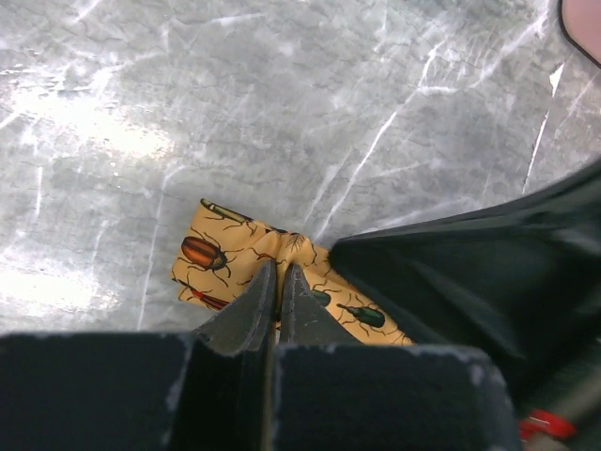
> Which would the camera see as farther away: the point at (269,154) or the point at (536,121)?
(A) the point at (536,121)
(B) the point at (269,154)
(A)
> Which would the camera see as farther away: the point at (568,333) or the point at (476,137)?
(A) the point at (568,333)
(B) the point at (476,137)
(B)
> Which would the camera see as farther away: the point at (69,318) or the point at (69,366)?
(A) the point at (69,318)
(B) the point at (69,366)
(A)
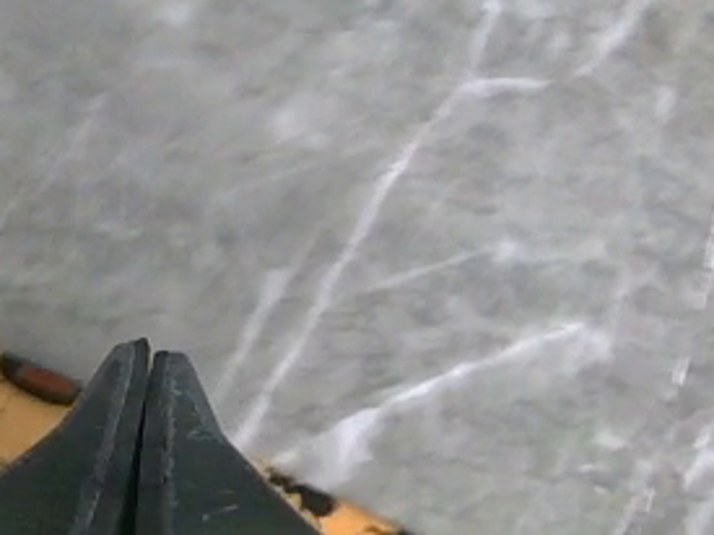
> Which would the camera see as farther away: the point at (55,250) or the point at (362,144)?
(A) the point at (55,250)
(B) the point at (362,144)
(B)
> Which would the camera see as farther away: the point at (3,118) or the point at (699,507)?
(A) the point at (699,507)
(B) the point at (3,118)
(A)
